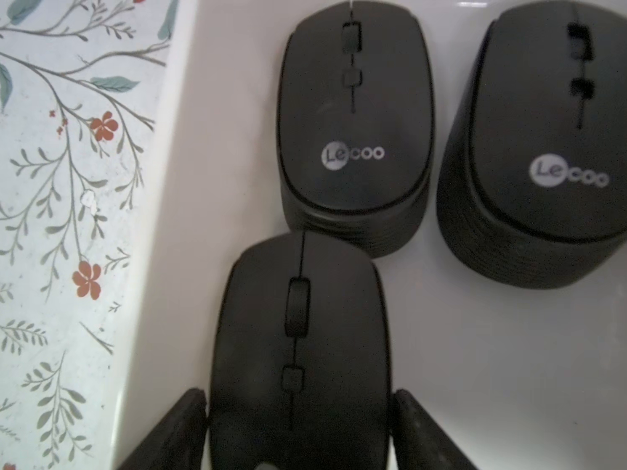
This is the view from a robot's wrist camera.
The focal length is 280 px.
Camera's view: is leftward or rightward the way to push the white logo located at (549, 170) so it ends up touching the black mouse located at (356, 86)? leftward
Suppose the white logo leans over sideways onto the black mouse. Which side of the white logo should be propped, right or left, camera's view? left
